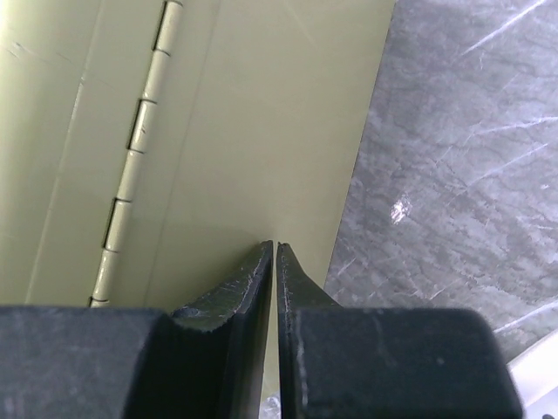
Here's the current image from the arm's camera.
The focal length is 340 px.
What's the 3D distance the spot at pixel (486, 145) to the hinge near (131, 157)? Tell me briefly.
Going straight from the spot at pixel (486, 145) to the hinge near (131, 157) covers 19.9 centimeters.
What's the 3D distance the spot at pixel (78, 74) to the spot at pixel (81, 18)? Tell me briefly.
Going straight from the spot at pixel (78, 74) to the spot at pixel (81, 18) covers 1.1 centimeters.
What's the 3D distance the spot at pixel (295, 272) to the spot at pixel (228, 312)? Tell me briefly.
Going straight from the spot at pixel (295, 272) to the spot at pixel (228, 312) covers 3.2 centimeters.
